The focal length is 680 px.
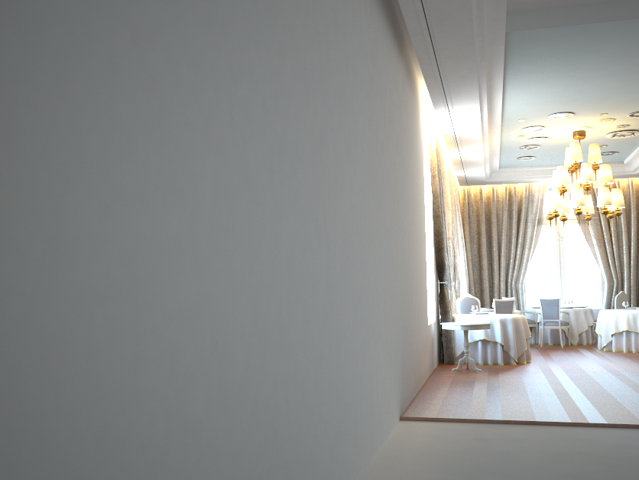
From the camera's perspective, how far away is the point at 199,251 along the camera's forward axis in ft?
7.84

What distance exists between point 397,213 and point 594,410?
2.99m

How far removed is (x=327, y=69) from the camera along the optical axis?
4.40 m

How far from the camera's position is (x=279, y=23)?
3.39m

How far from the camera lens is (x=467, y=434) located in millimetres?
6410

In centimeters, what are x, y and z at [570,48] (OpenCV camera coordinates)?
(317, -241, 850)

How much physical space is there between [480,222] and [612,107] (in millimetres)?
6889

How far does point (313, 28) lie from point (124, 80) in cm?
234

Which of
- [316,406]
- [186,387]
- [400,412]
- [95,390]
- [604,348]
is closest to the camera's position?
[95,390]

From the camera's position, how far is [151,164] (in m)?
2.07

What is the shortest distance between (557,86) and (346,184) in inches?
257

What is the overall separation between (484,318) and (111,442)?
1072 cm

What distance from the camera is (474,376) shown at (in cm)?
1034

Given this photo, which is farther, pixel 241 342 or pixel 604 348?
pixel 604 348

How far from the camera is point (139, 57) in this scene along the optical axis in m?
2.01

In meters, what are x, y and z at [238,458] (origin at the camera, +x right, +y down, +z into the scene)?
(-0.32, 0.86, 2.69)

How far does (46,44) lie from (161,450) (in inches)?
47.9

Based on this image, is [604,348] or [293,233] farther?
[604,348]

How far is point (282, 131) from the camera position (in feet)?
11.1

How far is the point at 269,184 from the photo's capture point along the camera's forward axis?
3.17m

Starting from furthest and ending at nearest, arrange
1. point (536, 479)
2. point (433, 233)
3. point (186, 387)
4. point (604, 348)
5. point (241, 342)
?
point (604, 348)
point (433, 233)
point (536, 479)
point (241, 342)
point (186, 387)

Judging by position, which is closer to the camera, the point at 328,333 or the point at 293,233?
the point at 293,233

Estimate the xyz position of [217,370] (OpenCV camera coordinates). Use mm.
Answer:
(-377, 479, 2513)
